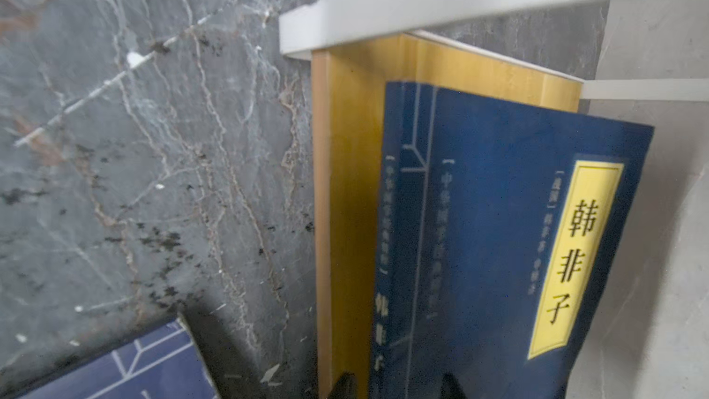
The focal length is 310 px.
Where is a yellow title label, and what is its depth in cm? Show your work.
Pixel: (585, 210)
Edge pixels: (545, 352), (600, 161)
Size in pixels = √((600 − 545)² + (352 − 161)²) = 199 px
Physical size ≈ 9.0 cm
Distance = focal length × physical size / size in pixels = 310 × 9.0 / 199 = 14.0 cm
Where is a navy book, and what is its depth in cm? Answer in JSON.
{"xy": [510, 182], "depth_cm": 10.8}
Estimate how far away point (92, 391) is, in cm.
9.3
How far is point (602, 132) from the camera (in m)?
0.129
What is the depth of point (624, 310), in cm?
34.5
